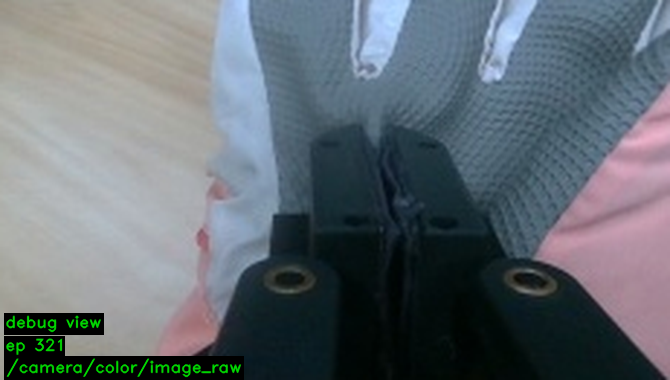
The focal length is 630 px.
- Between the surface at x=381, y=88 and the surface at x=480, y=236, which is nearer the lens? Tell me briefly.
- Looks like the surface at x=480, y=236.
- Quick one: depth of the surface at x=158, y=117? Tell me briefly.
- Around 282 mm.
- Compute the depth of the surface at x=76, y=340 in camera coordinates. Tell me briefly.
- Estimated at 226 mm.
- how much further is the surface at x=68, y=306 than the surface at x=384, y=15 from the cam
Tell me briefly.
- The surface at x=68, y=306 is farther by 87 mm.
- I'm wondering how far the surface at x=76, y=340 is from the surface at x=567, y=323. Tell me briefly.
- Approximately 202 mm.
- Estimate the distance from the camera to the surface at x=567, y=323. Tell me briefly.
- 67 mm, roughly.
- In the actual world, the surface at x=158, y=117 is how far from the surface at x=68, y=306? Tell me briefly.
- That's roughly 93 mm.
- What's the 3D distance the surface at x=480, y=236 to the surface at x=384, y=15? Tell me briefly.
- Close to 81 mm.
